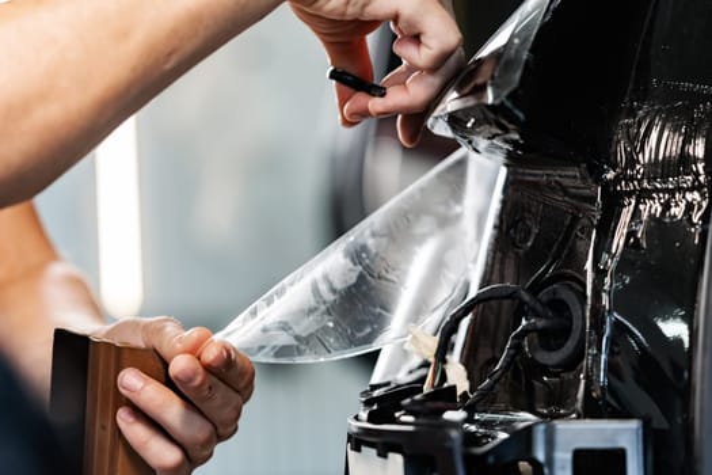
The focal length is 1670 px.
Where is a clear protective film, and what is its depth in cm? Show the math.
Location: (373, 274)
Endpoints: (254, 358), (487, 187)
Size in pixels = √((487 − 254)² + (358 − 187)²) = 289 px
Physical size ≈ 19.0 cm
Depth = focal length × physical size / size in pixels = 1670 × 19.0 / 289 = 109.8 cm
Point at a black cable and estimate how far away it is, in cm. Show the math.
Location: (479, 300)
Endpoints: (438, 339), (528, 292)
Size in pixels = √((528 − 438)² + (339 − 292)²) = 102 px
Physical size ≈ 5.4 cm
Depth = focal length × physical size / size in pixels = 1670 × 5.4 / 102 = 88.4 cm
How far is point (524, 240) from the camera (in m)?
0.946
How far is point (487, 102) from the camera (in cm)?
82.7
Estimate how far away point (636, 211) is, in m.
0.868
